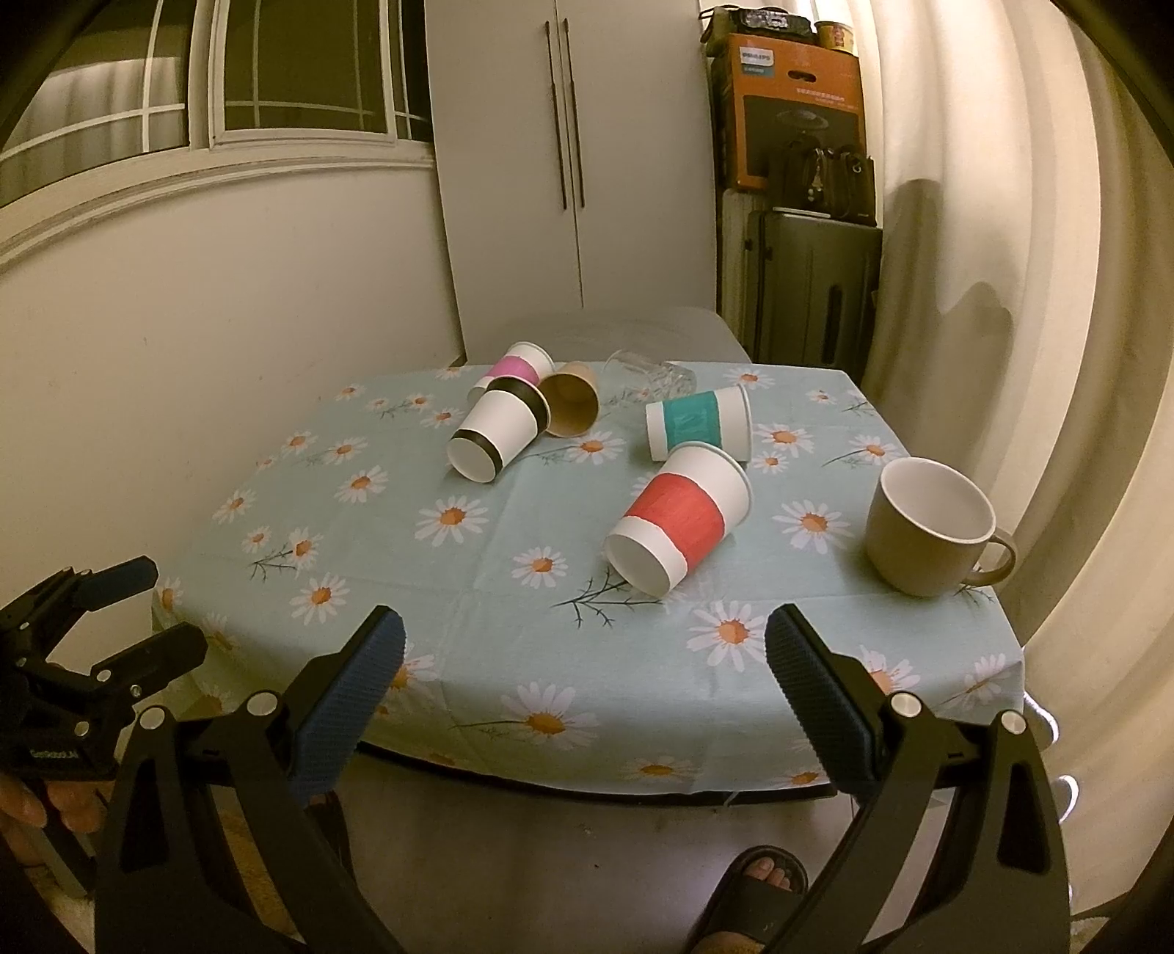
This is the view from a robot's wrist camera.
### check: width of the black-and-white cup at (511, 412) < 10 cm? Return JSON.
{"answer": true}

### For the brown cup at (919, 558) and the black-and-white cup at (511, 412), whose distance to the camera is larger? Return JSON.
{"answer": "black-and-white cup"}

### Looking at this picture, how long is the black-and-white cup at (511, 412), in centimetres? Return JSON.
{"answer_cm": 10.9}

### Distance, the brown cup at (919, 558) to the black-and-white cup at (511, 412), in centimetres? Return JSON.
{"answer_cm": 35.5}

